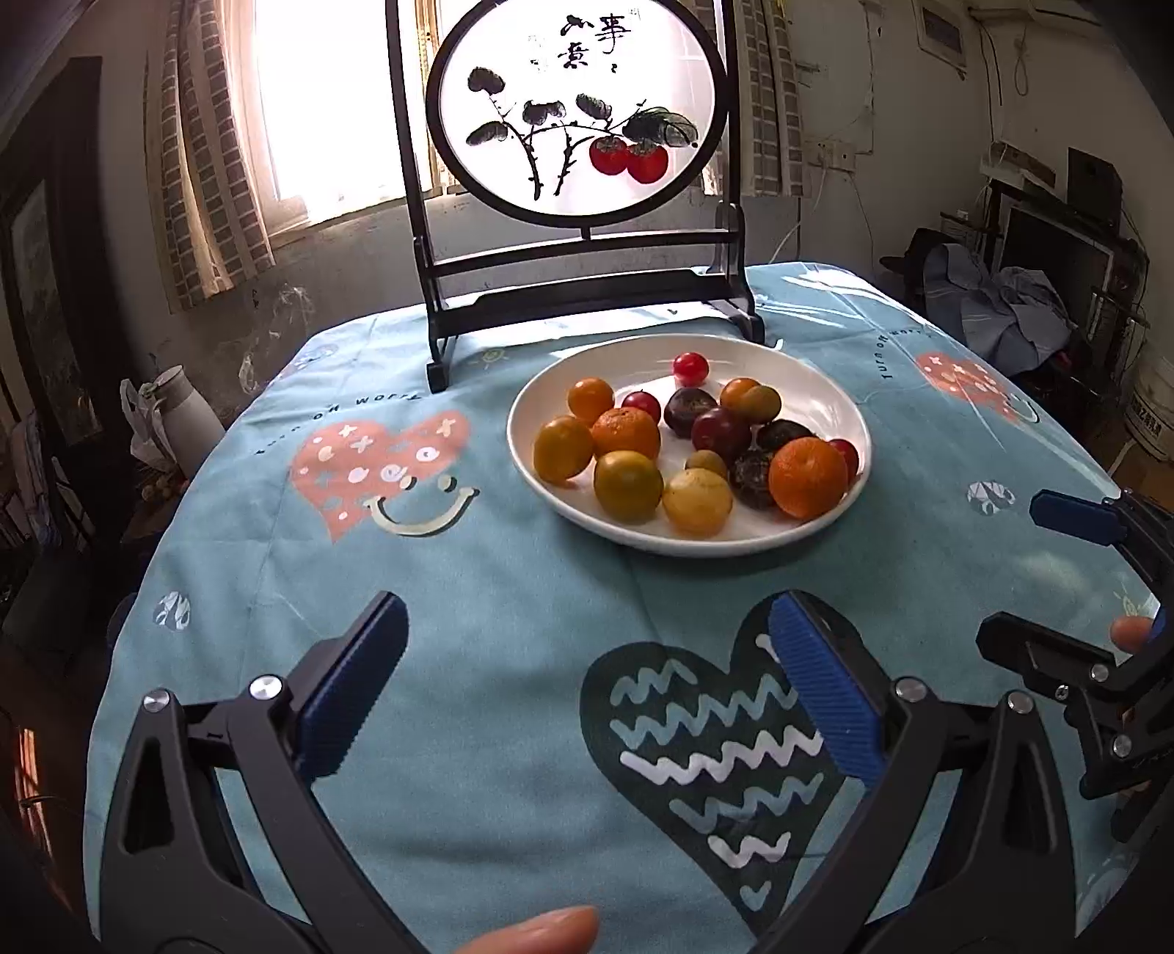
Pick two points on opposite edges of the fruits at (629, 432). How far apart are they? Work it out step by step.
Physical size ≈ 4.4 cm
Edge pixels: (590, 431), (659, 434)
Size in pixels = √((659 - 590)² + (434 - 431)²) = 69 px
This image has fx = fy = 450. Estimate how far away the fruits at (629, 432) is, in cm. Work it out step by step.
Distance = focal length × physical size / size in pixels = 450 × 4.4 / 69 = 28.7 cm
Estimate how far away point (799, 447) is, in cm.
22.5
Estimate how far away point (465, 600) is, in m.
0.23
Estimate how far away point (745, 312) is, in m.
0.47
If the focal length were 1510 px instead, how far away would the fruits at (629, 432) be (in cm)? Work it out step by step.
Distance = focal length × physical size / size in pixels = 1510 × 4.4 / 69 = 96.3 cm
